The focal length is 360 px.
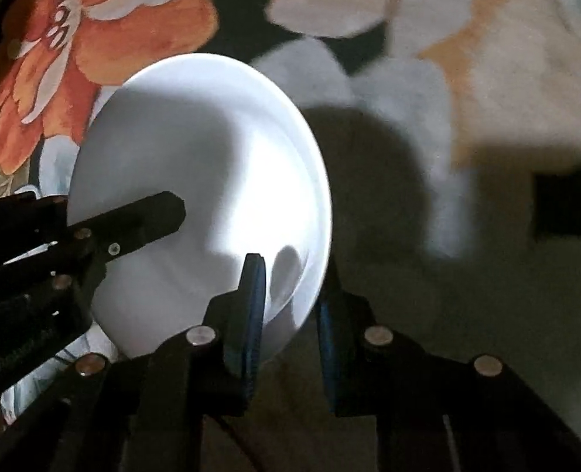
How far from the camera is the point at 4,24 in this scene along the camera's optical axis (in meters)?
0.321

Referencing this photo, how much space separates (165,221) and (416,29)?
17.2cm

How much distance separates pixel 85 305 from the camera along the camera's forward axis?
0.098 meters

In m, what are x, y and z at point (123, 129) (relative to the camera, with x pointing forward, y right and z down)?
(0.129, -0.067, -0.041)

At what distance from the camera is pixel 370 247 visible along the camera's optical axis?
185 mm

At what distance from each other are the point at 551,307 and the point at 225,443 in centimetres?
21.0

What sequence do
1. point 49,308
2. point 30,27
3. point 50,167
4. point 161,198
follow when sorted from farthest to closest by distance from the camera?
point 30,27 > point 50,167 > point 161,198 > point 49,308

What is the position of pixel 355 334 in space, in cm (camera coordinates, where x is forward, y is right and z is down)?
(8.6, 1.6, 2.4)

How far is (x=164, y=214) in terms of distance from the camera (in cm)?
14.2

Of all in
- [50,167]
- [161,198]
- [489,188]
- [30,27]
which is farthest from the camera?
[30,27]

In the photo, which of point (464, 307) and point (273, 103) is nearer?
point (273, 103)

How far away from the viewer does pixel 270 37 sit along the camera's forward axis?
203 mm

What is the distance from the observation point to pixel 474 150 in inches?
6.62

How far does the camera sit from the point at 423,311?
176 mm

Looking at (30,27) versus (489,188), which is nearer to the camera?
(489,188)

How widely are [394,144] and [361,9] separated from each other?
0.293 ft

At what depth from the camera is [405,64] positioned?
178 mm

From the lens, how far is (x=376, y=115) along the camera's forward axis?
18.4cm

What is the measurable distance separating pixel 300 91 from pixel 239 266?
0.360 ft

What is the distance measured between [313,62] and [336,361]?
174mm

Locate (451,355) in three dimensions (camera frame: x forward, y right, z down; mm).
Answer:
(171, 85, 66)

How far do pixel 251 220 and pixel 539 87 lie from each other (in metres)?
0.173

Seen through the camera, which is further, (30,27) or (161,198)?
(30,27)
